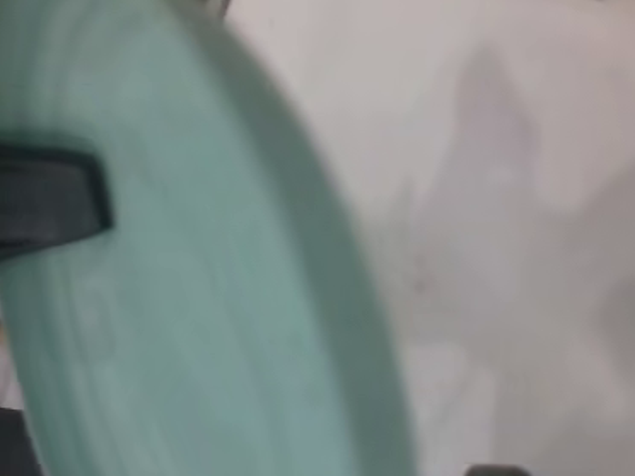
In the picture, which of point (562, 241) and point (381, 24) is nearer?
point (562, 241)

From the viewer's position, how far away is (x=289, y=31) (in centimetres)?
72.4

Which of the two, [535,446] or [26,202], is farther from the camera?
[535,446]

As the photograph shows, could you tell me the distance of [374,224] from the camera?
0.55 metres

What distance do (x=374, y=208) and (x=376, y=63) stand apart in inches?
3.44

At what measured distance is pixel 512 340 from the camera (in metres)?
0.42

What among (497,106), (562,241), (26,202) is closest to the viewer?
(26,202)

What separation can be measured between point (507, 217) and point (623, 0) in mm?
98

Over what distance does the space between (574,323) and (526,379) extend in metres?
0.03

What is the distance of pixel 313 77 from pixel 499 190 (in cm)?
24.3

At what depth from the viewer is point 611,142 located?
0.39m

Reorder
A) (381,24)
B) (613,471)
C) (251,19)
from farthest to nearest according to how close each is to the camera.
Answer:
(251,19), (381,24), (613,471)

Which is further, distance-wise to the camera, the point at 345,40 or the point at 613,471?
the point at 345,40

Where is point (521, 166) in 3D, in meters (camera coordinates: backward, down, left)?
(-0.441, -0.030, -0.086)

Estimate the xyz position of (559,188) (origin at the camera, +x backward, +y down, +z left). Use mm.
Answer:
(-415, -20, -96)

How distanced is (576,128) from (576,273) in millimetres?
59

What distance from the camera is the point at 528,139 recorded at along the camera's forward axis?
441mm

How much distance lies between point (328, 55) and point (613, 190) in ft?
0.99

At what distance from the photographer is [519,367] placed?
16.38 inches

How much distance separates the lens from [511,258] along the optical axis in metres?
0.44

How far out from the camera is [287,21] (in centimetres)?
72.7

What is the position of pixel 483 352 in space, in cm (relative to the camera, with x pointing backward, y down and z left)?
(-44.0, 4.9, -7.1)

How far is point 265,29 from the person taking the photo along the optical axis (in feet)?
2.52
